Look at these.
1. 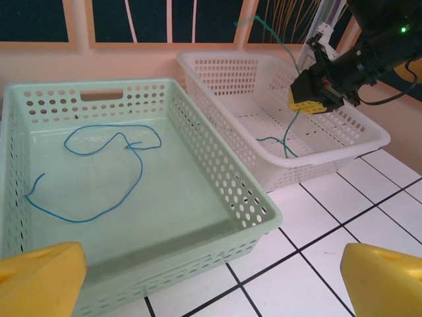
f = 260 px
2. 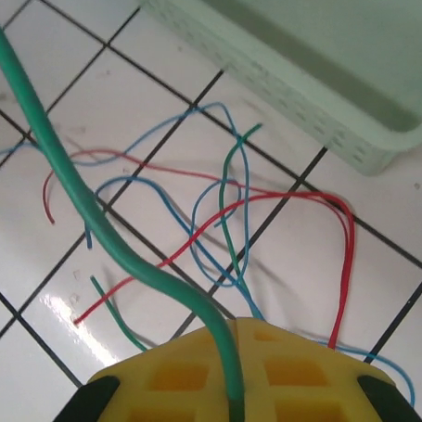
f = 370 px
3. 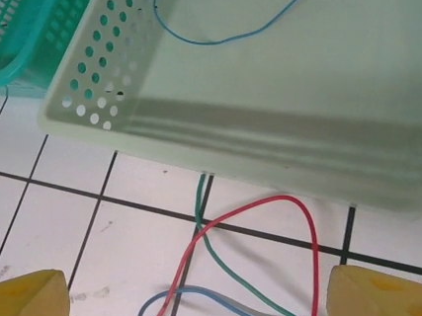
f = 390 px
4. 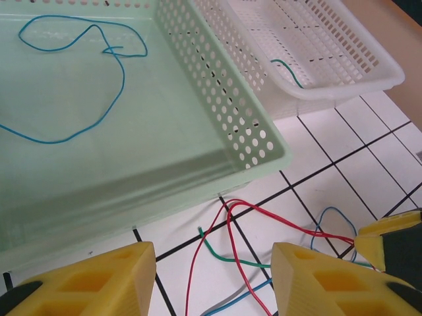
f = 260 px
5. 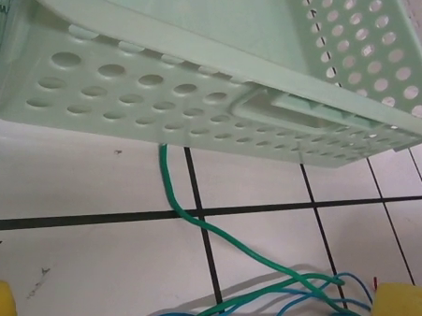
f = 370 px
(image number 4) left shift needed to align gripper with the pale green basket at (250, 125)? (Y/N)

N

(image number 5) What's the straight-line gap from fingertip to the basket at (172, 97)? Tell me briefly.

Distance is 3.0 inches.

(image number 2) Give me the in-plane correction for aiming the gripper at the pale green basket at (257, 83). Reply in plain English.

0.6 inches to the right and 1.4 inches up to line up with the pale green basket at (257, 83).

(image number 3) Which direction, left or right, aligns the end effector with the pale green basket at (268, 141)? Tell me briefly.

The pale green basket at (268, 141)? right.

